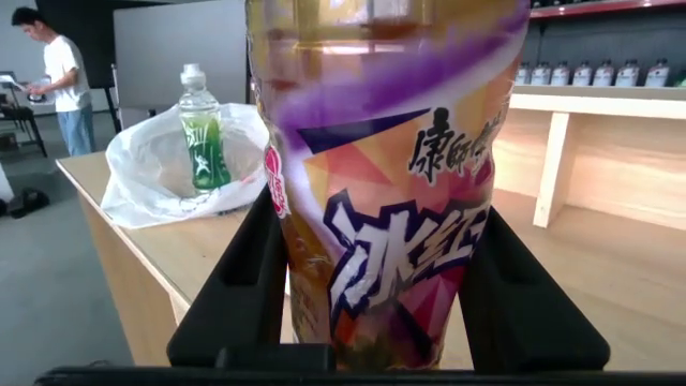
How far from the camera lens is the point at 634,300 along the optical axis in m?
0.348

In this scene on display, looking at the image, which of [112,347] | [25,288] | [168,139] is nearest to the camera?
[168,139]

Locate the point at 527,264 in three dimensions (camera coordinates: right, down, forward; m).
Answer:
(0.047, 0.017, 0.087)

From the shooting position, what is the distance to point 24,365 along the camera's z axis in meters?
1.522

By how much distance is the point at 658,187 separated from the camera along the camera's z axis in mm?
459

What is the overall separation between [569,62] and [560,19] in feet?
0.711

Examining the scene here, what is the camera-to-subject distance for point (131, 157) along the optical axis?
26.14 inches

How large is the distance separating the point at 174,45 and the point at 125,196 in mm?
589

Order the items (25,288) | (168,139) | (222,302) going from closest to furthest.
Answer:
1. (222,302)
2. (168,139)
3. (25,288)

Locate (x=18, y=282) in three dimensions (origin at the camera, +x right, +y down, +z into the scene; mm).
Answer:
(-1942, 523, 2130)

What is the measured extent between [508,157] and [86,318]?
80.45 inches

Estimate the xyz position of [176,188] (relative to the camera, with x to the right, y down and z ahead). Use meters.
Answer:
(-0.334, -0.015, 0.720)

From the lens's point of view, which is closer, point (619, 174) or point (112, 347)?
point (619, 174)

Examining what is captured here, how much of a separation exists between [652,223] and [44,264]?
9.821ft

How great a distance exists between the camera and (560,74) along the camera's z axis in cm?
169.2

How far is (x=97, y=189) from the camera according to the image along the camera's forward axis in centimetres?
75.7

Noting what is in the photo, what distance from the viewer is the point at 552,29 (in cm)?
177.1

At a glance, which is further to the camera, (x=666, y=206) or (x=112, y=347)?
(x=112, y=347)

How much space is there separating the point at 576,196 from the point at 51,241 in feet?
10.607

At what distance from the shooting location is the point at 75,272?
2.144 metres

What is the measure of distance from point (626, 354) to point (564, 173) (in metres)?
0.271

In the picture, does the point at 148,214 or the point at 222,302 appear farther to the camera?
the point at 148,214

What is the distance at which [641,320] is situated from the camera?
0.326 meters
